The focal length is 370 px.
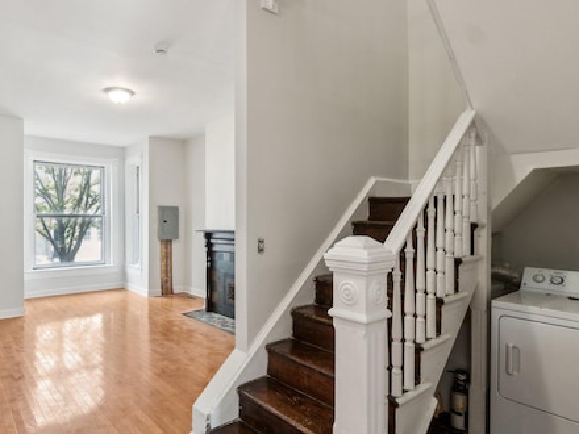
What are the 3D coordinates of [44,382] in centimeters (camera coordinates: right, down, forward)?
(-194, 131, 272)

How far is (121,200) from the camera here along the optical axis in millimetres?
6489

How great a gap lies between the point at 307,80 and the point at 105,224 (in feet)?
17.3

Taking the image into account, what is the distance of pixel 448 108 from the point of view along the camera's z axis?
329cm

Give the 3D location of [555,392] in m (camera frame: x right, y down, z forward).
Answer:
(1.29, 0.87, 2.01)

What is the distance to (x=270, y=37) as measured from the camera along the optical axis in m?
2.30

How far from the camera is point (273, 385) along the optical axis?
2086mm

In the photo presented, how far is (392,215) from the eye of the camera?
9.01 feet

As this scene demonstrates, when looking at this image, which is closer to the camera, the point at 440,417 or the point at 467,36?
the point at 467,36

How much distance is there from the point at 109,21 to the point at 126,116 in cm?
241

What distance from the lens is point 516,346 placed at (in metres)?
2.13

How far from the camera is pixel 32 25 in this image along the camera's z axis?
8.18ft

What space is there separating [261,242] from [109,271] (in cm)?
521

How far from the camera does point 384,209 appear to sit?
280 cm

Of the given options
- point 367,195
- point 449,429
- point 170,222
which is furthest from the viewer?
point 170,222

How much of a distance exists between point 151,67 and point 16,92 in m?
1.69

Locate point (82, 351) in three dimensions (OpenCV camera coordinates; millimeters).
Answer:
(-1998, 1299, 3362)

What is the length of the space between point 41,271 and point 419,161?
5.72 m

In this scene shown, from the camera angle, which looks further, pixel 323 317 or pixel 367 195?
pixel 367 195

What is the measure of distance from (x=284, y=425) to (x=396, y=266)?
0.95m

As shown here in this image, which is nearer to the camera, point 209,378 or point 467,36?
point 467,36

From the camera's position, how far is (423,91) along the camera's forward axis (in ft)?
11.3

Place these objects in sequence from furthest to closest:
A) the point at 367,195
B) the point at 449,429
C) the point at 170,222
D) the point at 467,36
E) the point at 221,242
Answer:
1. the point at 170,222
2. the point at 221,242
3. the point at 367,195
4. the point at 449,429
5. the point at 467,36
